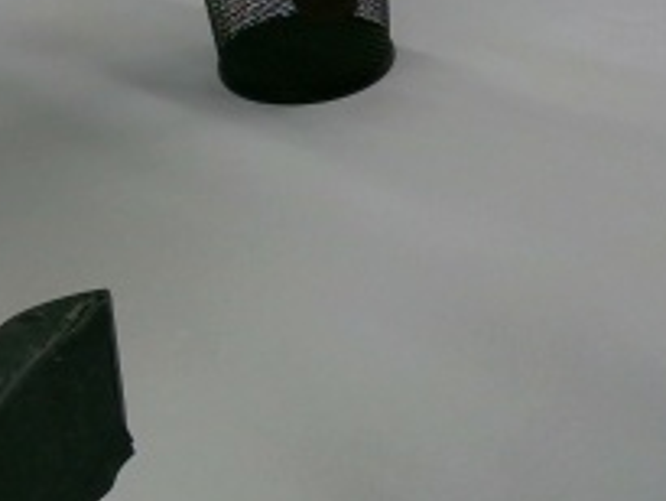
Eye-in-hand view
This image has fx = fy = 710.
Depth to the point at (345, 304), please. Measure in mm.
216
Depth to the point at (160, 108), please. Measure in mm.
320
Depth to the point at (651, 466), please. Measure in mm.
164
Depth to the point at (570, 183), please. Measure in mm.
249
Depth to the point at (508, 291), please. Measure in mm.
213
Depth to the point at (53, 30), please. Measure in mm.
398
